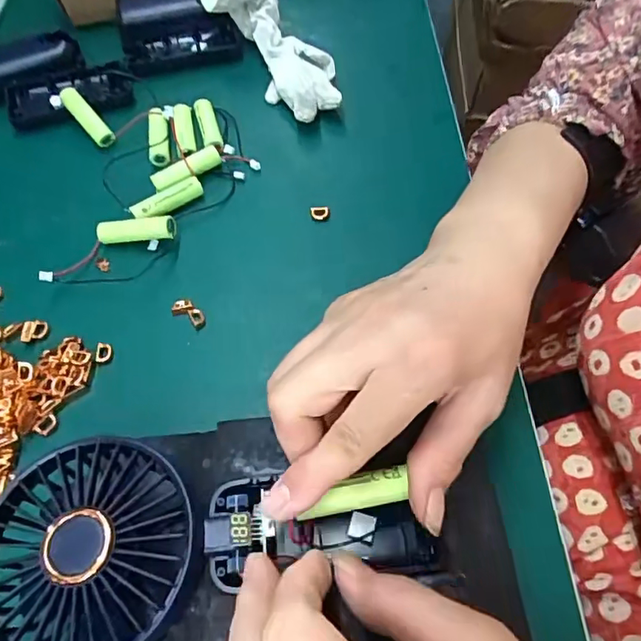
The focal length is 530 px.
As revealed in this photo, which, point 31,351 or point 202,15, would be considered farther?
point 202,15

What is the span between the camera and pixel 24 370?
30.2cm

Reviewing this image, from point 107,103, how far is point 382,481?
1.232 ft

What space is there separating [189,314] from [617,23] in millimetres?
302

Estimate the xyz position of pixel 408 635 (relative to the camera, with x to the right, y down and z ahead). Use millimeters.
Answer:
(29, 103, 175)

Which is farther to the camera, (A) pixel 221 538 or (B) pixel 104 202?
(B) pixel 104 202

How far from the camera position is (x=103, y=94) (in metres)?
0.432

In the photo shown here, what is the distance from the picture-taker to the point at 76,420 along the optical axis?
29.0 centimetres

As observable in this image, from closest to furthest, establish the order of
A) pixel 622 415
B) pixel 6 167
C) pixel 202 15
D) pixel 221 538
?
pixel 221 538 → pixel 622 415 → pixel 6 167 → pixel 202 15

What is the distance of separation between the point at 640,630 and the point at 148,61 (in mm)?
522

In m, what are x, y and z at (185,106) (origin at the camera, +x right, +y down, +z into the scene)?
(-0.105, -0.166, 0.413)

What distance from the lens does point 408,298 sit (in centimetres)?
21.5

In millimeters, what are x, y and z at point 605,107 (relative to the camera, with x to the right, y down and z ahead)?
(159, -118, 297)

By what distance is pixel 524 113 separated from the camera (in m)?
0.309

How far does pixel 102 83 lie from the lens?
44.0 centimetres

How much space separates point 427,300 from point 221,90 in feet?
1.003

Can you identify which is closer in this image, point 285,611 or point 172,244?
point 285,611

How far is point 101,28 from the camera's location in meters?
0.474

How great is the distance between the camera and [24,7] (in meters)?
0.480

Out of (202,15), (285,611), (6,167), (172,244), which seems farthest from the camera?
(202,15)

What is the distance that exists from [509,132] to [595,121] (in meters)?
0.044

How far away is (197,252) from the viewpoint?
0.355 metres
